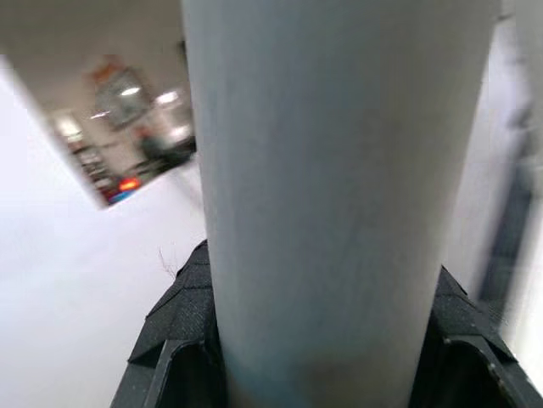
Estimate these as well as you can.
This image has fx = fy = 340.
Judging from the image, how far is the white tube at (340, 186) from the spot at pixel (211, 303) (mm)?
36 mm

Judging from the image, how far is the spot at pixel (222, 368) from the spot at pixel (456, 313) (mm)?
45 mm

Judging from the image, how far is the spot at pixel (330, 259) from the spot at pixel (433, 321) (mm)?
27 mm

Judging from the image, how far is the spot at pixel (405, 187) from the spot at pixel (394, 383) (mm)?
36 mm

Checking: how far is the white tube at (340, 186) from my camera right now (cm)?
4.8 cm

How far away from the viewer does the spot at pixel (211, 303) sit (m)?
0.067 m

